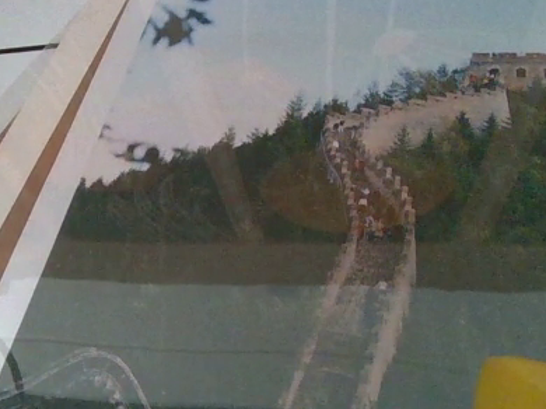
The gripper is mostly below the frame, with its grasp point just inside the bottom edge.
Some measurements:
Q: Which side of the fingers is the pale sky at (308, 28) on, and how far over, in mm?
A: Right: 48 mm
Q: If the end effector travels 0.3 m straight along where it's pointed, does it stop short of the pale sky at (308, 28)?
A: Nope
